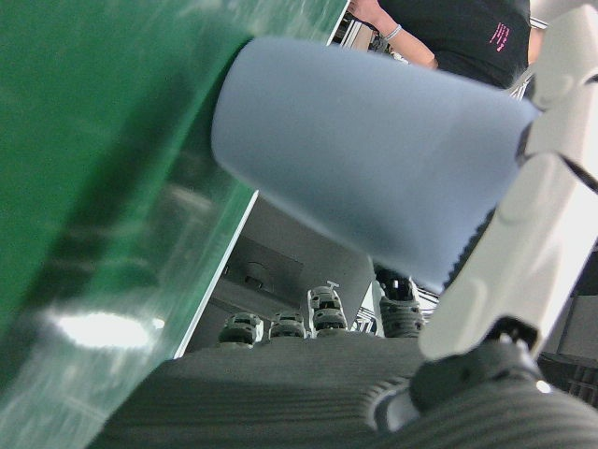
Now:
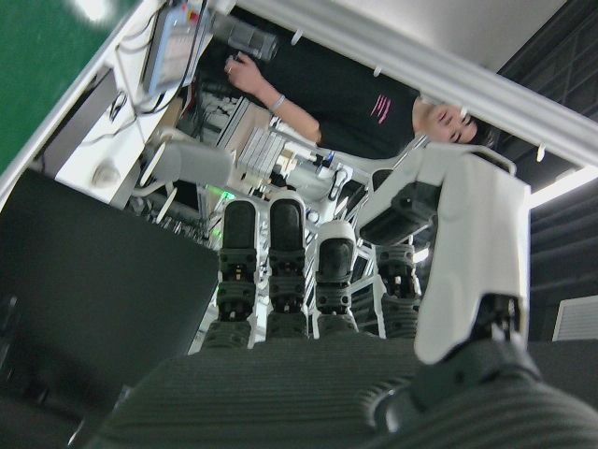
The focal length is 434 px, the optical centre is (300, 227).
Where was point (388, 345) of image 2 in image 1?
on the gripper
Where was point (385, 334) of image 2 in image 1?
on the gripper
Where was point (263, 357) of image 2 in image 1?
on the gripper
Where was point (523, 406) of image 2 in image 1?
on the gripper
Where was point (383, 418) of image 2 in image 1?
on the gripper
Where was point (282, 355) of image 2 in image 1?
on the gripper
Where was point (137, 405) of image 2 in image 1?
on the gripper
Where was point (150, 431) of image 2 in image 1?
on the gripper
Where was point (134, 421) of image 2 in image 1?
on the gripper
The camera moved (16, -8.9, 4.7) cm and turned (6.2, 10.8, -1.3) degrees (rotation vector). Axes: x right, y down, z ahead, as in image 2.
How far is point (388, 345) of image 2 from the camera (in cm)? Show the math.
In image 1: it moves with the camera, so can't triangulate
Estimated depth ≈ 10.5 cm
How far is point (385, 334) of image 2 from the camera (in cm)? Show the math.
In image 1: it moves with the camera, so can't triangulate
Estimated depth ≈ 18.2 cm
